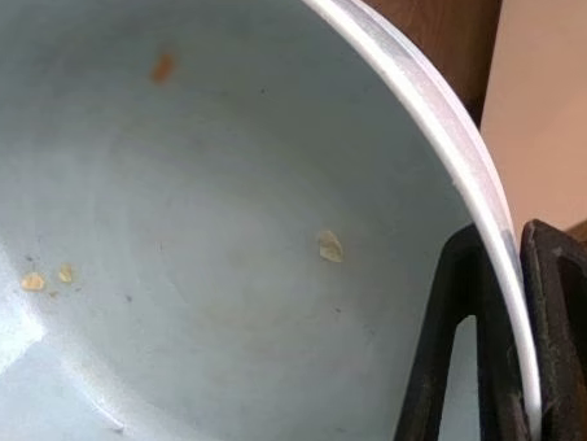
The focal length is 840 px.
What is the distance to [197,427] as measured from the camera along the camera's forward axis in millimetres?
202

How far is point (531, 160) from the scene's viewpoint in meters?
0.69

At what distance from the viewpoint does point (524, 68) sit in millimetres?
816

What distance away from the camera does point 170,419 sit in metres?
0.20

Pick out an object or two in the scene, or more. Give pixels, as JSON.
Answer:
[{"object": "dish", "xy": [44, 298]}]
